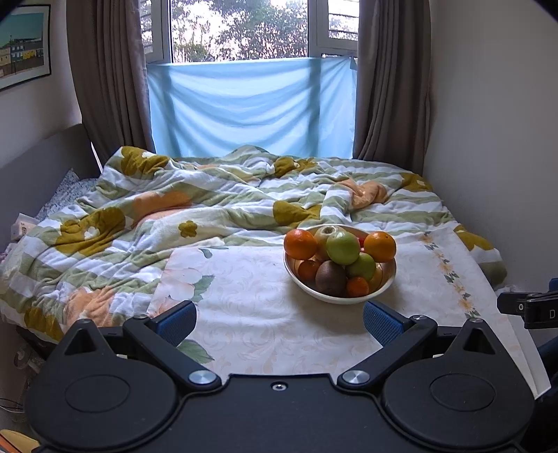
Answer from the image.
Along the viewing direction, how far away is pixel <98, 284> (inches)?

26.6 in

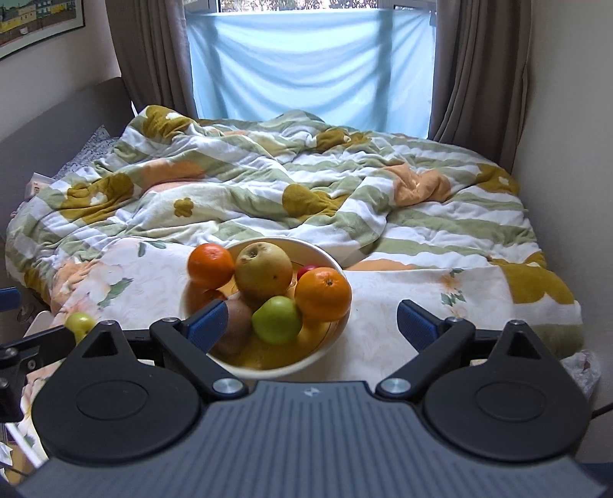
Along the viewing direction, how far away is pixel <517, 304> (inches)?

16.7 in

